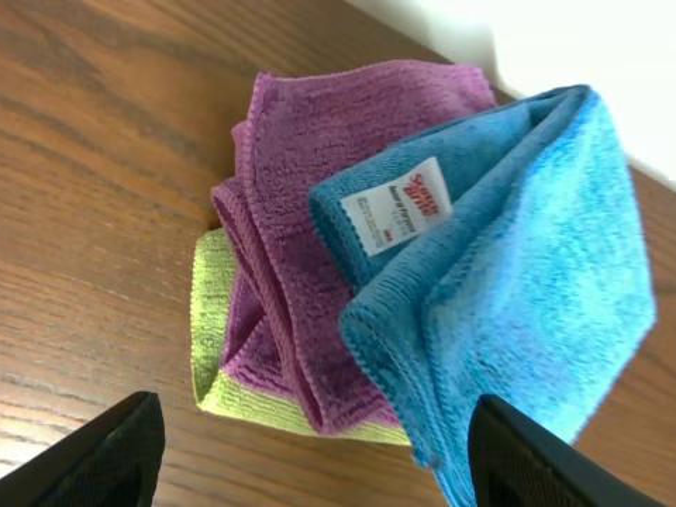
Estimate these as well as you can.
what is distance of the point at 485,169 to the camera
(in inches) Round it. 7 inches
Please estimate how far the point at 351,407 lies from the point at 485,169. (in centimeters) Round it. 10 centimeters
